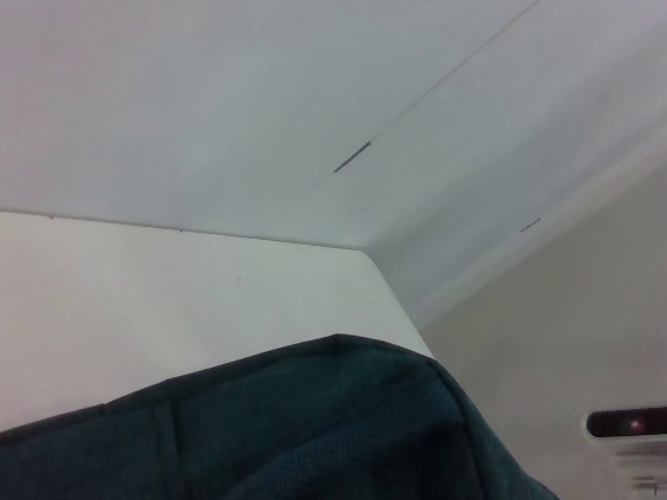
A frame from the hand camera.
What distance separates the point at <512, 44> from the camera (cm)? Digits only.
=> 59.3
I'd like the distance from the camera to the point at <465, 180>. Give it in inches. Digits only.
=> 33.3
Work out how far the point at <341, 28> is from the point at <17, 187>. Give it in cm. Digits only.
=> 21.5
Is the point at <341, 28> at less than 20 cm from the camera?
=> No
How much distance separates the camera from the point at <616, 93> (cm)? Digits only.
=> 84.6
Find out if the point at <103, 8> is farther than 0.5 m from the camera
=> No
